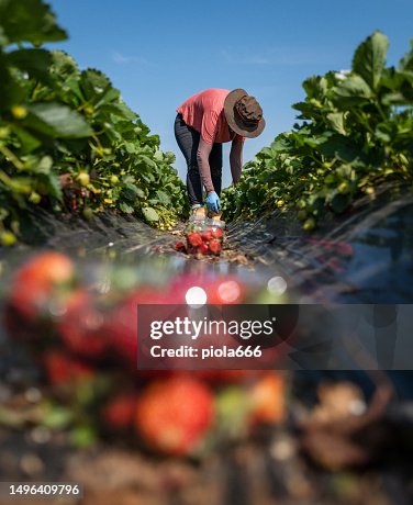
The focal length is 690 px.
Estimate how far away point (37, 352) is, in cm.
226.3
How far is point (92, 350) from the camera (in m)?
2.229
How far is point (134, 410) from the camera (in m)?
2.126
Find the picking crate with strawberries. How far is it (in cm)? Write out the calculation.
Location: (203, 235)
Edge pixels: (188, 253), (218, 219)
Span in the image = sqrt((218 - 188)^2 + (253 - 219)^2) = 45 px
True span ≈ 24.7 cm
Distance from the camera = focal length * true span / span in the image = 690 * 24.7 / 45 = 378.7 cm
